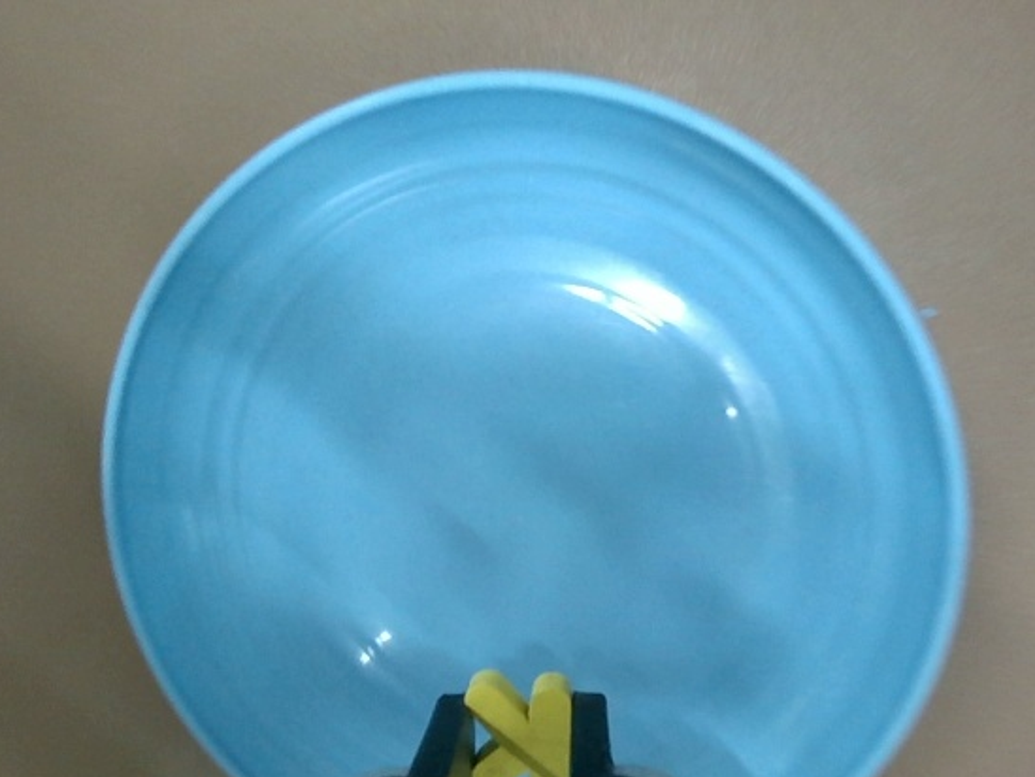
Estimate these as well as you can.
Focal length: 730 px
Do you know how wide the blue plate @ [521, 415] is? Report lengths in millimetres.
About 190 mm
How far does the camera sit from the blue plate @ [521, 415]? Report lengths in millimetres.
About 177 mm
